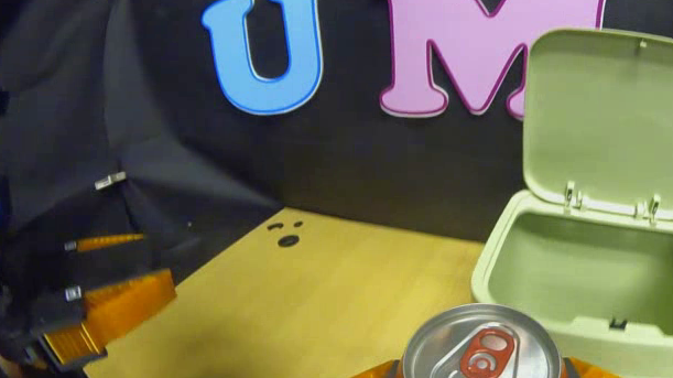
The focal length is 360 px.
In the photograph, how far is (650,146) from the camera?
0.688 ft

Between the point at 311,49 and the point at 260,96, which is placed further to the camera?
the point at 260,96

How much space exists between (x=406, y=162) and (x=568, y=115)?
37.2 centimetres

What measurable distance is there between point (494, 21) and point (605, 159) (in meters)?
0.265

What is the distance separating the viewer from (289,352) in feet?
1.668

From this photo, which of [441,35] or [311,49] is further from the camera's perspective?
[311,49]

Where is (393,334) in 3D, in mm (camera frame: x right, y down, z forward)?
(75, 251, 498)

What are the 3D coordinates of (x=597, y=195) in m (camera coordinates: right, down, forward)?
(0.244, 0.003, 0.268)

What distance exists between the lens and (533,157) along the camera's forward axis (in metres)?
0.292

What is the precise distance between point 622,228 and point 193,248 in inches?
40.49

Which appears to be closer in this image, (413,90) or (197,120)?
(413,90)

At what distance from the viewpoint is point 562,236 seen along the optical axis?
12.31 inches

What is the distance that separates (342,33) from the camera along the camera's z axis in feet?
1.717

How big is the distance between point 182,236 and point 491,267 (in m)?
0.992

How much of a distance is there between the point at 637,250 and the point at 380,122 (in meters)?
0.446

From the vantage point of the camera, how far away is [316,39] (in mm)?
547

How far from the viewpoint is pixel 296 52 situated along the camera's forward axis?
1.897ft

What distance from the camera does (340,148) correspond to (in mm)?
677

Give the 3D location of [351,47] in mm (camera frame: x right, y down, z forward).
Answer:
(6, -252, 528)

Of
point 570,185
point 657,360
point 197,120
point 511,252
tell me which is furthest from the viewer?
point 197,120

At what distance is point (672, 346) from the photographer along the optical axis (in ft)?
0.346

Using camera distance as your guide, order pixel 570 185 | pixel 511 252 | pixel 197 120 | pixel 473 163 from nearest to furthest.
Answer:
1. pixel 570 185
2. pixel 511 252
3. pixel 473 163
4. pixel 197 120

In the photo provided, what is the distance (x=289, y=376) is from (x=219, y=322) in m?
0.210
